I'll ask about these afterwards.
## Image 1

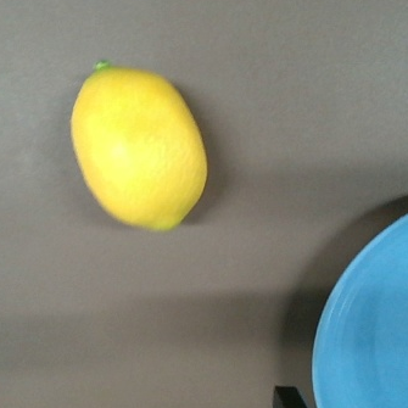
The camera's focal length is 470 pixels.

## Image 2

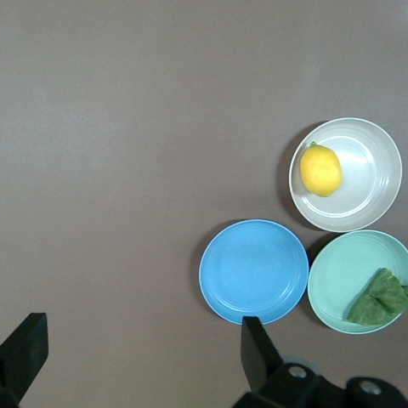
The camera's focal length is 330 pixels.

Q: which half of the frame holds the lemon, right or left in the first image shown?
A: left
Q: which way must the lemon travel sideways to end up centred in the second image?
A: left
